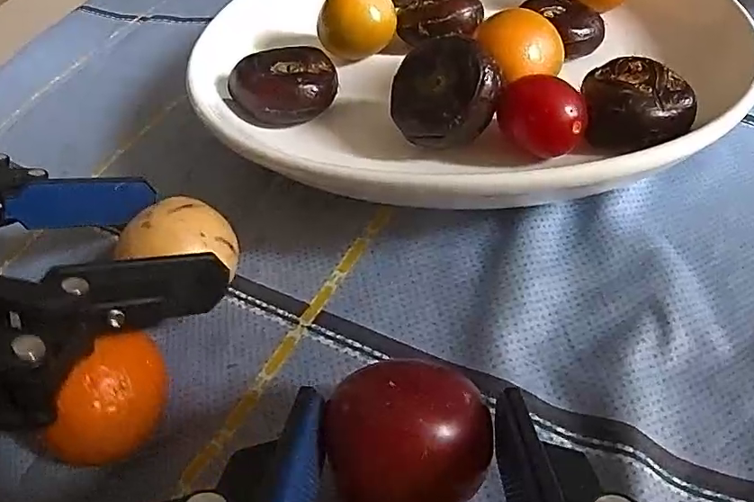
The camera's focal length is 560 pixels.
### Pulled directly away from the camera, would the red tomato at pixel 541,112 lead the way ahead of the red fruit at pixel 406,428?
Yes.

### Suppose a leash fixed at the camera lets a toy go as far as the red fruit at pixel 406,428 at most. Could the toy get to the red tomato at pixel 541,112?
No.

### A puck slides from the red tomato at pixel 541,112 horizontally toward the right border of the image. Will it go over the image's central vertical line?
No.

### If something were placed exactly halfway between the red fruit at pixel 406,428 and the red tomato at pixel 541,112, would it appear to the right of the red fruit at pixel 406,428?
Yes.

